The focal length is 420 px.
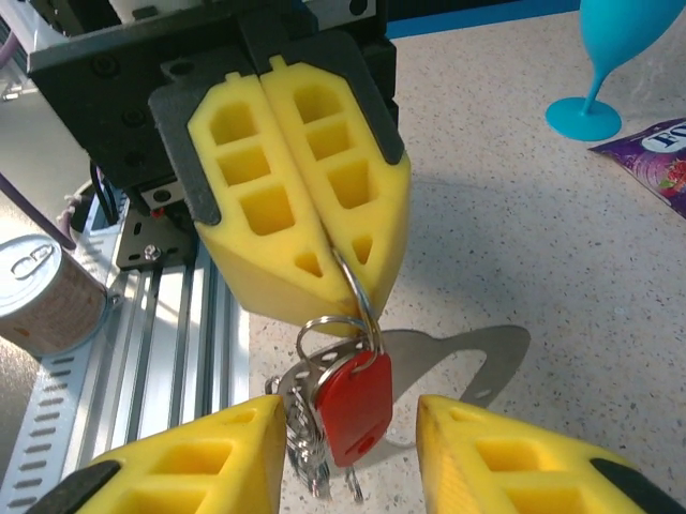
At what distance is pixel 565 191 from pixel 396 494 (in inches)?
11.86

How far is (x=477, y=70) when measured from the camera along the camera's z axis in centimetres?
51.9

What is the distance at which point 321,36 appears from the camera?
0.348ft

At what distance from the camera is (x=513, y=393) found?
0.283m

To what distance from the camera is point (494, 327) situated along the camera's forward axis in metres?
0.313

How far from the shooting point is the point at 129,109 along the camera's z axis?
11.4cm

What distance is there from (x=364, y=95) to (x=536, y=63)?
518mm

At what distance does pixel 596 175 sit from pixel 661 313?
0.150 metres

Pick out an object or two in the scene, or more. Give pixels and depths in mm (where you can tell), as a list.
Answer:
- can [43,289]: 288 mm
- keyring [302,412]
- key [354,405]: 100 mm
- packet [654,150]: 373 mm

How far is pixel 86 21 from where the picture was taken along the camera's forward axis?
0.187 meters

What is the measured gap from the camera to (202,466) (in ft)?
0.240

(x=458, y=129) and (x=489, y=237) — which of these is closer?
(x=489, y=237)

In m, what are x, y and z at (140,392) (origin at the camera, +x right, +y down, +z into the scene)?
(-0.150, 0.097, 0.308)

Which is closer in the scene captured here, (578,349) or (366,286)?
(366,286)

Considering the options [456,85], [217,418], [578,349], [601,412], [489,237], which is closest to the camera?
[217,418]

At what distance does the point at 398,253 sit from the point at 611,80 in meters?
0.529

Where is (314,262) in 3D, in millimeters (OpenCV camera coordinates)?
(-6, 0, 90)

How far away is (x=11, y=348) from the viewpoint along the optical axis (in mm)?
339
